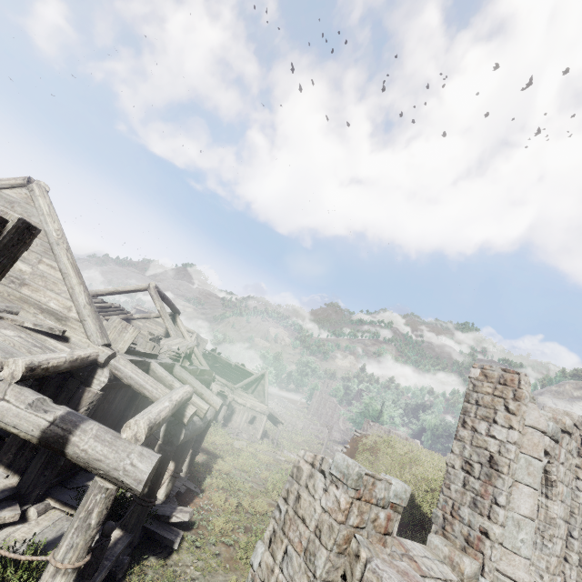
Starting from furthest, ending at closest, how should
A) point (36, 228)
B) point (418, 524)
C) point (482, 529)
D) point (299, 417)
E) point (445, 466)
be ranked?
point (299, 417) → point (445, 466) → point (418, 524) → point (482, 529) → point (36, 228)

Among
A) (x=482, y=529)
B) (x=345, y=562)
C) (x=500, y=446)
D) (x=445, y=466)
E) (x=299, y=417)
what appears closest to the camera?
(x=345, y=562)

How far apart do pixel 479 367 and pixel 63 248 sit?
11751 mm

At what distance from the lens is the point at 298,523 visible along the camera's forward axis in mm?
4309

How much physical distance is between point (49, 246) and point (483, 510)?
12.3 metres

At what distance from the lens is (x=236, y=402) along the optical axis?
28078mm

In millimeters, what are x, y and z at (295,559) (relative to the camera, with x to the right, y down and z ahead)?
(57, 3737, 4047)

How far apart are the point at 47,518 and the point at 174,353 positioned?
775 cm

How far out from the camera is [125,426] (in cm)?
482

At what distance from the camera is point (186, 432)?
7.21m

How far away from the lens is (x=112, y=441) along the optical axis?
4.66m

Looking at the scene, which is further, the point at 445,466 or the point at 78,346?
the point at 445,466

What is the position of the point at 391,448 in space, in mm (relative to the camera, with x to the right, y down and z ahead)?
(4988, 7832, 14445)

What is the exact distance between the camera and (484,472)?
676 centimetres

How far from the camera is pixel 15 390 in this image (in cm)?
477

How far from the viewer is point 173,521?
700cm

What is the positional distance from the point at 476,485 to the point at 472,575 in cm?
164

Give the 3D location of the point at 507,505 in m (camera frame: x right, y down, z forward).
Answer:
(4.72, 4.66, 6.34)

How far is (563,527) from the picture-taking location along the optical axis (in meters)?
8.66

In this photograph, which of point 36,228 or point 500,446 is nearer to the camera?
point 36,228

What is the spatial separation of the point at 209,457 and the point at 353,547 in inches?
449

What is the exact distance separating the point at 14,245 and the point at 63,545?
4.17 metres

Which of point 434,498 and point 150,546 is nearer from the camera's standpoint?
point 150,546
